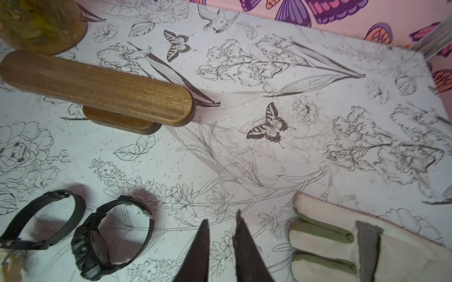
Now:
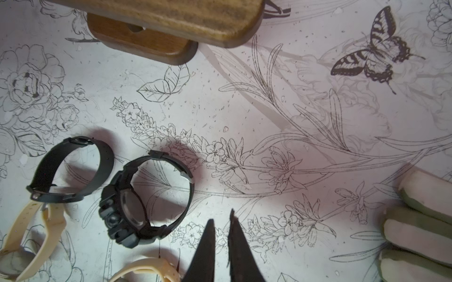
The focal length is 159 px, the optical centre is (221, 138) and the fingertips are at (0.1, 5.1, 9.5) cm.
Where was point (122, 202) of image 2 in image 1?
[91, 239]
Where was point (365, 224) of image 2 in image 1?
[280, 238]
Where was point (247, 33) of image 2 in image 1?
[185, 120]
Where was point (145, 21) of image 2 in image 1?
[128, 113]
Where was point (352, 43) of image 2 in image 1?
[256, 120]
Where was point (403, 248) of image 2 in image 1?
[303, 251]
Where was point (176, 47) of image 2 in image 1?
[146, 124]
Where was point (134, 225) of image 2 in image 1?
[99, 258]
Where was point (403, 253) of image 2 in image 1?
[303, 255]
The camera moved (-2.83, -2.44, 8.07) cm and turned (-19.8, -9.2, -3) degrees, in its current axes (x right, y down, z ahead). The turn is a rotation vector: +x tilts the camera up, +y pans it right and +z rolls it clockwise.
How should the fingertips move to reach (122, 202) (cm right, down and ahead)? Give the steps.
Match in image 1: (91, 239)
Lens distortion: small, but non-square pixels can throw off triangulation
Estimated depth ≈ 14.0 cm
Right of the camera ≈ -8.8 cm
Down from the camera ≈ 5.3 cm
Offset = (right, down, depth) - fingertips = (-8.8, 5.3, 14.0) - (0.1, 5.1, 9.5) = (-8.9, 0.2, 4.5) cm
Would the fingertips close on that exact spot? no
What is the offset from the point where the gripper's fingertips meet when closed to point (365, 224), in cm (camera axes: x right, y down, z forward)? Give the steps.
Match in image 1: (280, 238)
Lens distortion: small
Corrected for the turn = (280, 238) rotated by (19.8, 9.2, 3) degrees = (296, 180)
Disparity in x = 296 - 365 = -69 px
Pixels from centre = 296 - 221 = 75 px
Depth = (focal length * move right - pixels from centre * move ahead) / disparity = (159 * (-2.83) - 75 * 8.07) / (-69) = (-449.97 - 605.25) / (-69) = -1055.22 / (-69) = 15.3 cm
Right of the camera ≈ 13.8 cm
Down from the camera ≈ 7.7 cm
Offset = (right, down, depth) - fingertips = (13.8, 7.7, 15.3) - (0.1, 5.1, 9.5) = (13.7, 2.6, 5.8) cm
Would the fingertips close on that exact spot? no
